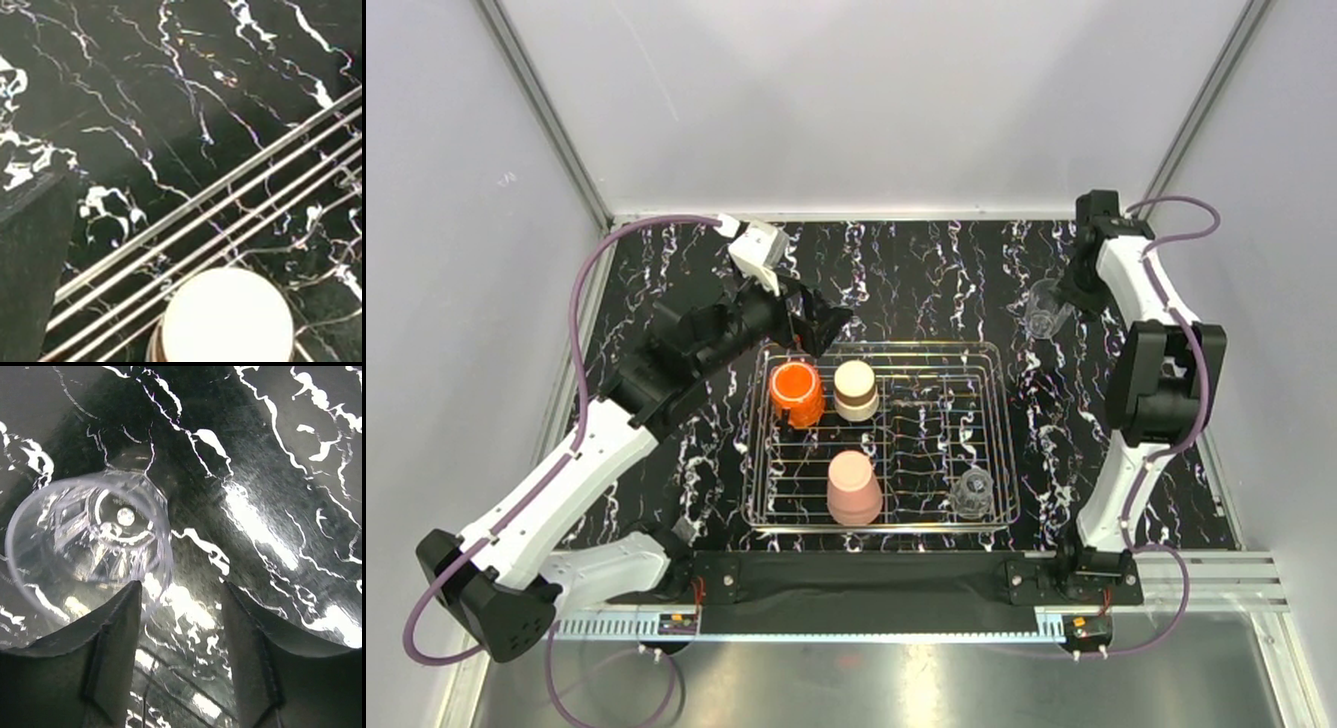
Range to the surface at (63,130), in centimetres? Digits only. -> 52.2
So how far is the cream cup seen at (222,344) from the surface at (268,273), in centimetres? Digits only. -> 14.3
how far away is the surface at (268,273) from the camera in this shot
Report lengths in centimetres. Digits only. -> 48.9
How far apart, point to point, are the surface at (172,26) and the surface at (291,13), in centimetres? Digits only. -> 10.2
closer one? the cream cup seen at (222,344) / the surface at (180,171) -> cream cup seen at (222,344)
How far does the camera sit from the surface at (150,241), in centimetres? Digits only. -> 49.1
